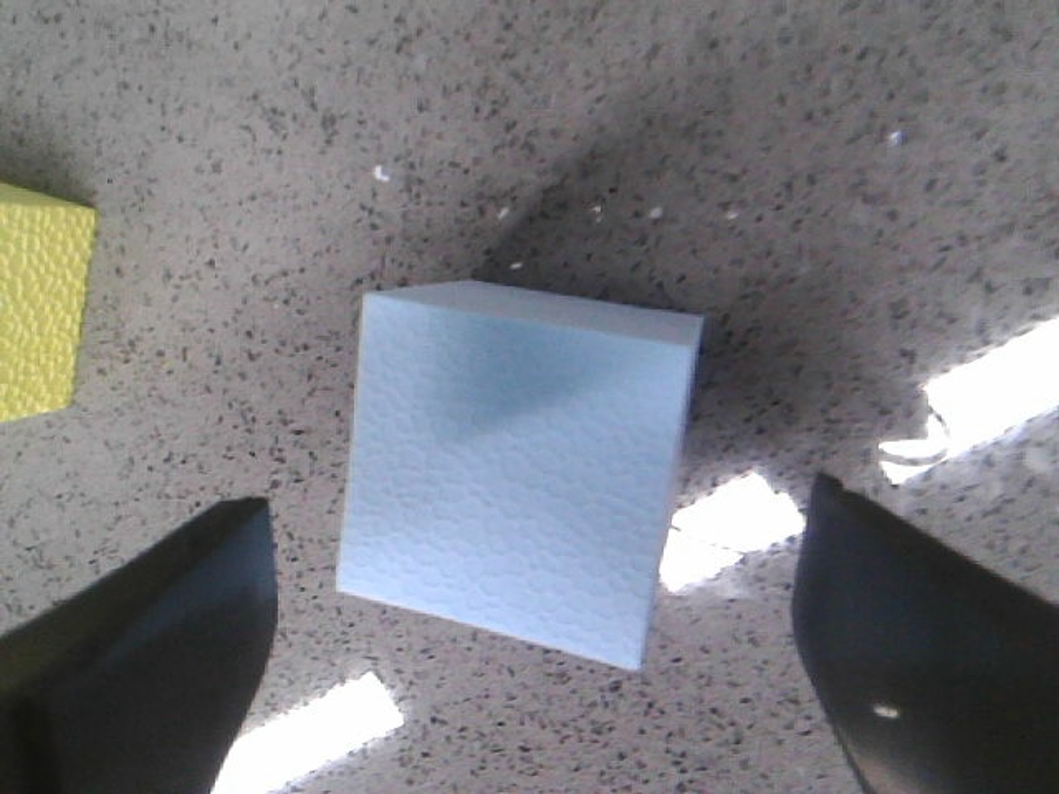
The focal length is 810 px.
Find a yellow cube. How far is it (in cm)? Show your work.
Pixel: (37, 298)
Opposite edges: (48, 196), (48, 411)
Apparent span = 411 − 196 = 215 px
True span ≈ 6.1 cm
Depth = focal length × true span / apparent span = 810 × 6.1 / 215 = 23.0 cm
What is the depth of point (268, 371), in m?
0.224
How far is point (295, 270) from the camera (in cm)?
21.8
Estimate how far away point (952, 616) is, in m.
0.078
